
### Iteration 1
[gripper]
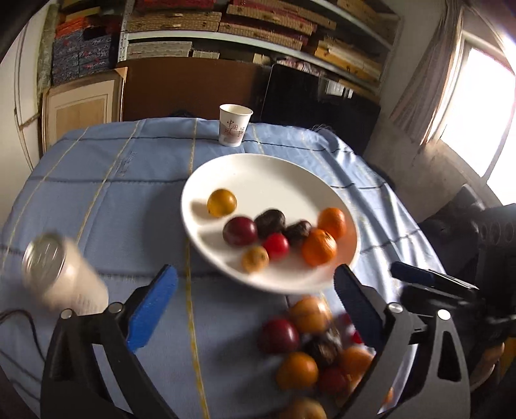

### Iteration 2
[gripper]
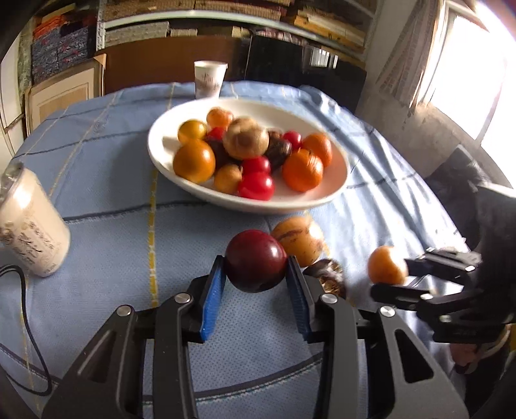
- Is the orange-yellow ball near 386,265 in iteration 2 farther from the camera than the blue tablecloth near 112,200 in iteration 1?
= No
